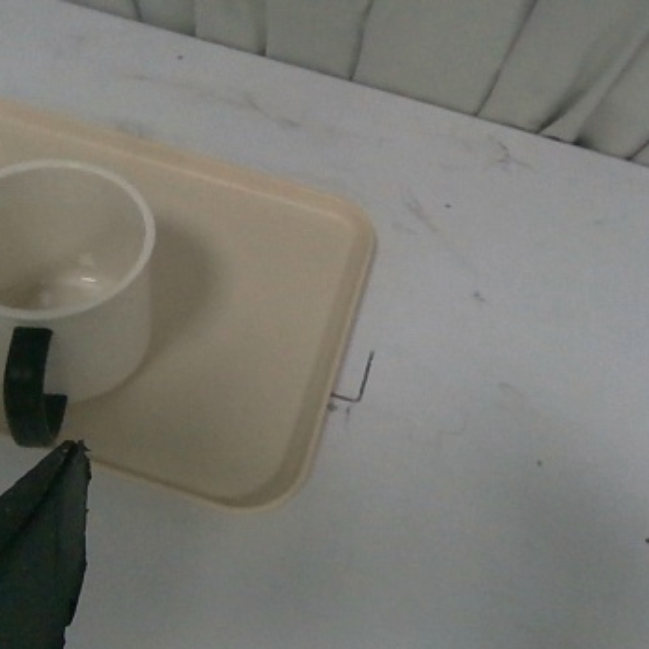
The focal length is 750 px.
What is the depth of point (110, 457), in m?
0.36
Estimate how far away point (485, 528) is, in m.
0.37
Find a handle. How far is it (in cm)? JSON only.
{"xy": [32, 409], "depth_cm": 29.9}
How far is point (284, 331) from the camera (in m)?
0.42
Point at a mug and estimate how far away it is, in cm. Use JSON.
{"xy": [45, 245], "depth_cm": 40.0}
